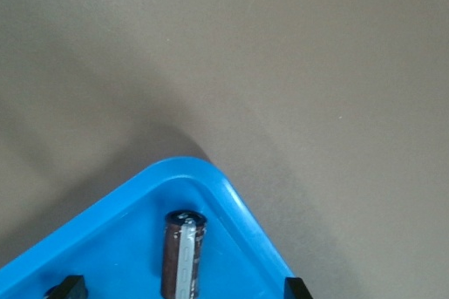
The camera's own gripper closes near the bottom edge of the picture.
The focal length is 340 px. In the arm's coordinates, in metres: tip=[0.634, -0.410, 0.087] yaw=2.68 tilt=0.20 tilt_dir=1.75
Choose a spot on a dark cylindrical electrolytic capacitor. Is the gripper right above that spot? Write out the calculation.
Dark cylindrical electrolytic capacitor: at (184, 231)
Where the gripper would land: (179, 240)
Gap right in the picture ~ 0.004 m
Gap up in the picture ~ 0.006 m
Picture right, in the arm's axes = (cos(yaw), sin(yaw)) = (cos(2.68), sin(2.68)) = (-0.895, 0.445)
Picture up, in the arm's axes = (-sin(yaw), cos(yaw)) = (-0.445, -0.895)
Move = gap right * picture right + gap up * picture up = 0.004 * (-0.895, 0.445) + 0.006 * (-0.445, -0.895) = (-0.006, -0.004) m
Goal = tip + move = (0.634, -0.410) + (-0.006, -0.004) = (0.628, -0.414) m
Distance to move = sqrt((-0.006)**2 + (-0.004)**2) = 0.007 m
Lined up (within 0.02 m)? 0.007 < 0.02, so yes
